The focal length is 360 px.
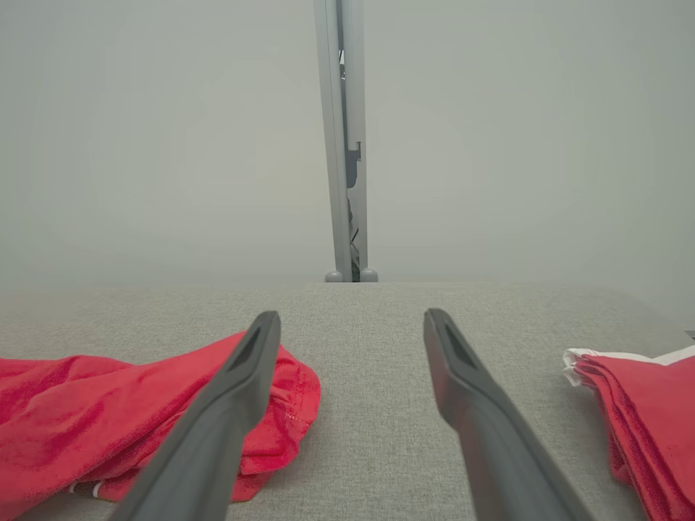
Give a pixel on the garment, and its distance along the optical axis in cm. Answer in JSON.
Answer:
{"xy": [30, 412], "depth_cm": 20.4}

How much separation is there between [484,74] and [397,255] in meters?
0.363

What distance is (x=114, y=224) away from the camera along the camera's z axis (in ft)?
2.512

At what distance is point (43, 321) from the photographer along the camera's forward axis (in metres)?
0.416

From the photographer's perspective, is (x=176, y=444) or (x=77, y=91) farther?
(x=77, y=91)

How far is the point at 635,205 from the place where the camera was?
69.0 centimetres

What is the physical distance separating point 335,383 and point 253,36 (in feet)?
1.957

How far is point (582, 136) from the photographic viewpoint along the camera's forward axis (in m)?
0.648

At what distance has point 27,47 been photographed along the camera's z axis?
63.0 cm

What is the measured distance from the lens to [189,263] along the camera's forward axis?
2.621 feet

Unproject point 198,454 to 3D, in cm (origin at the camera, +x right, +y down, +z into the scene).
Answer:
(-2.6, 3.4, 6.0)

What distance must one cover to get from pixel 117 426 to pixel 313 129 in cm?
58.2

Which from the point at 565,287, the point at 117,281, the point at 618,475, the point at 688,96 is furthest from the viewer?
the point at 117,281

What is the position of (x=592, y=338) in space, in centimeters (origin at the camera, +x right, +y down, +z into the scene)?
(24.3, 7.7, 34.7)

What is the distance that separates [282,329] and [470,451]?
1.042ft

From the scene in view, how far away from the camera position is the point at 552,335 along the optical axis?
13.82 inches

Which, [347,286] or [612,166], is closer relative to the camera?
[347,286]

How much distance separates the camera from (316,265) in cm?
79.3
